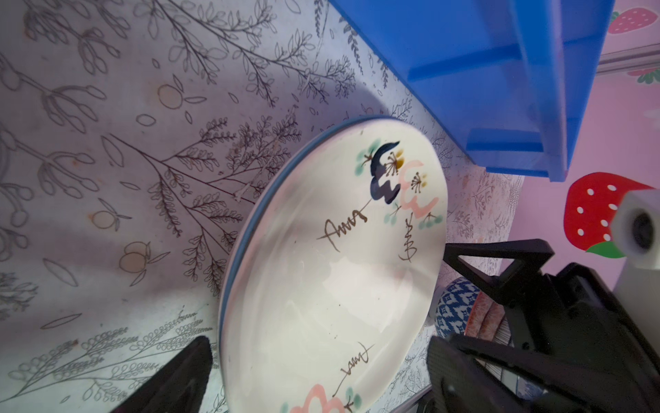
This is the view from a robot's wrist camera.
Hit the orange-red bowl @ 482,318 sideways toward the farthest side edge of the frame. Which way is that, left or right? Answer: Left.
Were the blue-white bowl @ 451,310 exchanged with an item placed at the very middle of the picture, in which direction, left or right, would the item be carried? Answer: Right.
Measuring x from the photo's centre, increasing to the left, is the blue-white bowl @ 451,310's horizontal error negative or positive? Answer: Negative.
